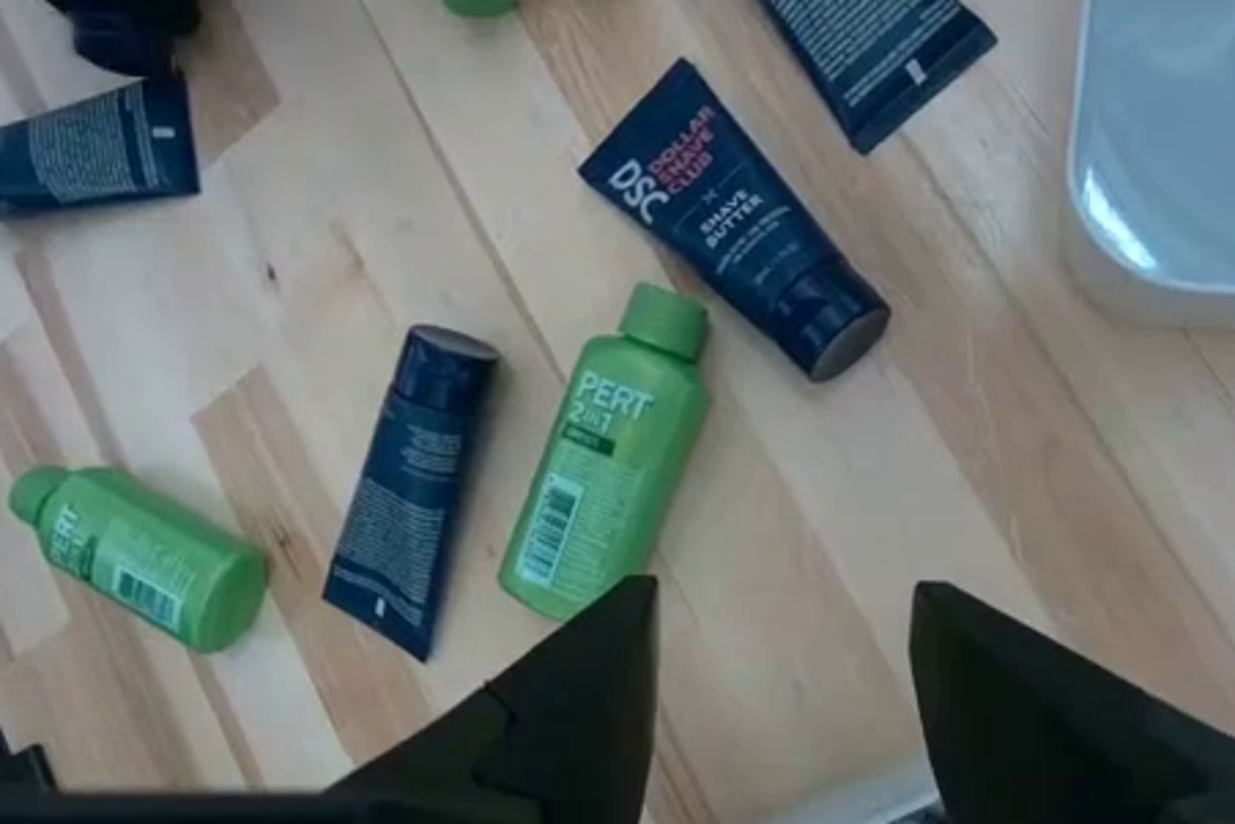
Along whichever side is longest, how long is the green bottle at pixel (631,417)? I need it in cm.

Best guess, 9.6 cm.

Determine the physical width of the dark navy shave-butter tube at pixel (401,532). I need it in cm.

I'd estimate 3.3 cm.

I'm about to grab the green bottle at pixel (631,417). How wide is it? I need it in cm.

About 3.8 cm, judging by the image.

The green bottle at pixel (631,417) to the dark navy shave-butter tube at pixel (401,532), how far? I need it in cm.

Close to 8.7 cm.

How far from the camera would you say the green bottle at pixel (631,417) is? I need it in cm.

About 24.6 cm.

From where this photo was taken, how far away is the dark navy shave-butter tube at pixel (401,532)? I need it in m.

Approximately 0.277 m.

